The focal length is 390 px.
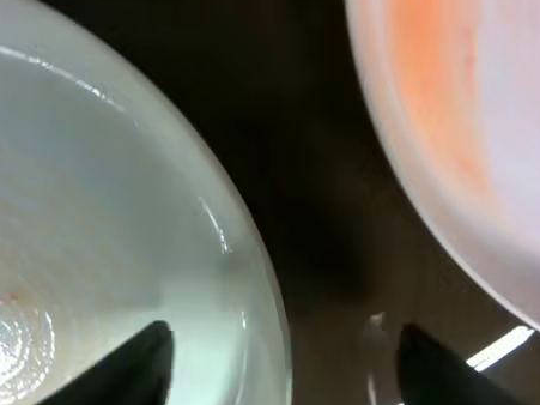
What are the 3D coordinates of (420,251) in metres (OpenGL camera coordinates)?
(0.042, -0.013, -0.107)

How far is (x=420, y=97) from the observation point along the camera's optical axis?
0.10 m

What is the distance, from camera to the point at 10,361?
11.6 cm

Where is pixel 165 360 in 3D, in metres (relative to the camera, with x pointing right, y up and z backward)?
(-0.024, -0.037, -0.092)

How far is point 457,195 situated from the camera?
0.320ft

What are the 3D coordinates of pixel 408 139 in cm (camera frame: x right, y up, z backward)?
(3.5, 1.6, -9.5)

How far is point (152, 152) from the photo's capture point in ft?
0.34

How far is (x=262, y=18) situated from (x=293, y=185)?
0.04 m

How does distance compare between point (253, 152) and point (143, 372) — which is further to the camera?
point (253, 152)

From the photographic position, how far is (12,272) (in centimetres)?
11.3

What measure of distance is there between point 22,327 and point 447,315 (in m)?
0.12

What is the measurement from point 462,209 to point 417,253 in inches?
0.70

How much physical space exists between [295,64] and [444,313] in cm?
8.1

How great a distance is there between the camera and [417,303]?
0.361 ft

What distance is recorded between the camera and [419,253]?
0.11 m

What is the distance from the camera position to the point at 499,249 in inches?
3.85

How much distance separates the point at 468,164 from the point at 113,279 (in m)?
0.10

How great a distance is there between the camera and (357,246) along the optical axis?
0.11 metres

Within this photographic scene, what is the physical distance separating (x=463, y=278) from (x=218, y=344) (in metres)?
0.07
